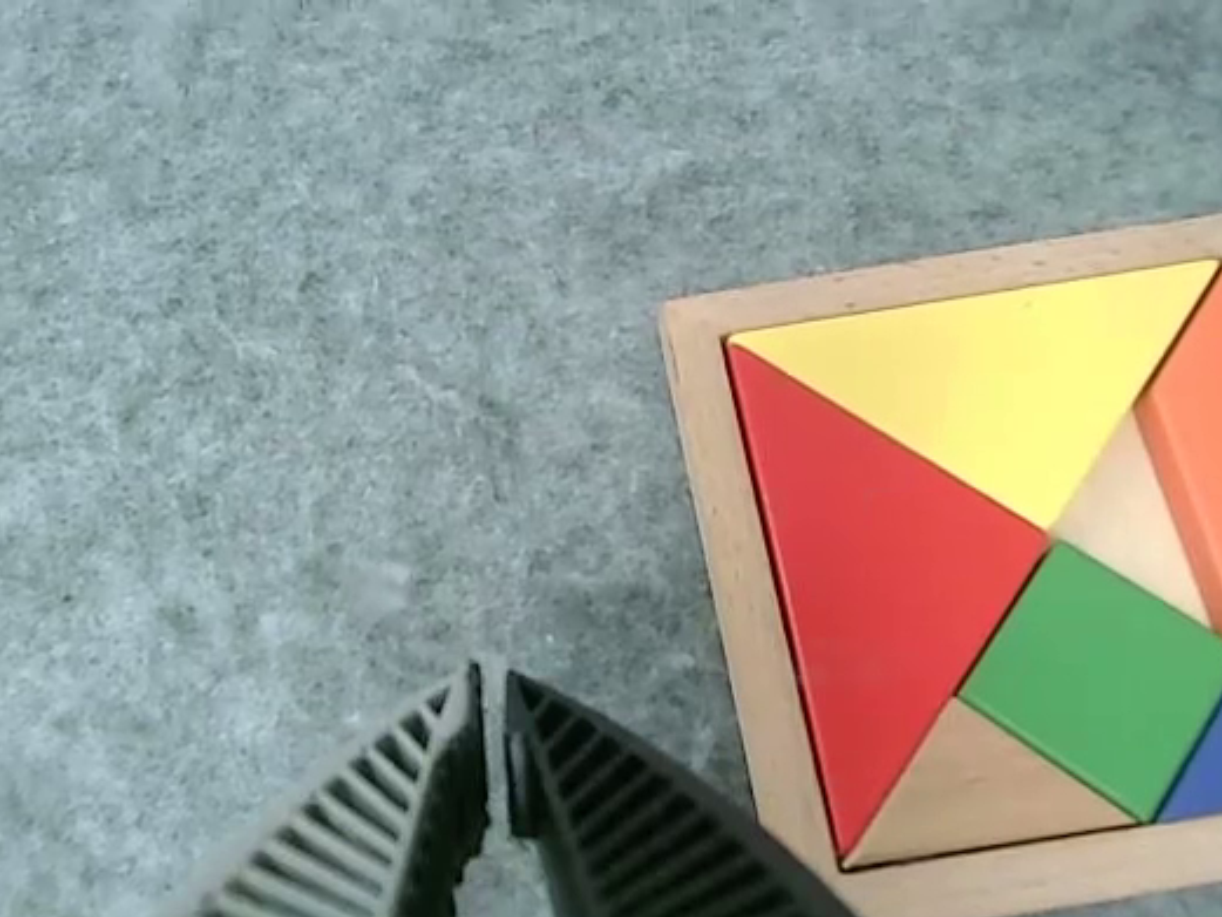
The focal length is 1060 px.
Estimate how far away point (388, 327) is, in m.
0.201
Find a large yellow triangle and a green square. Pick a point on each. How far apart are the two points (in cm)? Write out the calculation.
Large yellow triangle: pixel (1009, 385), depth ~ 19.4 cm
Green square: pixel (1098, 674), depth ~ 17.8 cm
Gap across the image ~ 5.1 cm
Depth gap = 19.4 - 17.8 = 1.6 cm
Straight-line distance = sqrt(gap across the image**2 + depth gap**2) = sqrt(5.1**2 + 1.6**2) = 5.3 cm
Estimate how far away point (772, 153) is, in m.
0.212
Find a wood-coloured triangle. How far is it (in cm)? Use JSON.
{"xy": [1119, 521], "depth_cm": 18.6}
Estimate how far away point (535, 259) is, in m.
0.205
